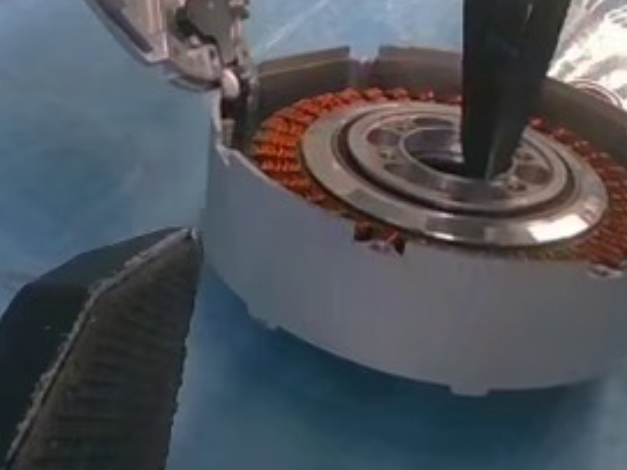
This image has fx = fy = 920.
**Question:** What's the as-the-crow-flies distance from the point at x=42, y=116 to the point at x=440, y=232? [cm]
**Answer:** 9.9cm

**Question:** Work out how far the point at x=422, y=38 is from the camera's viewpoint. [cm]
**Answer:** 23.7cm

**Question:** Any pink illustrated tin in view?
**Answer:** no

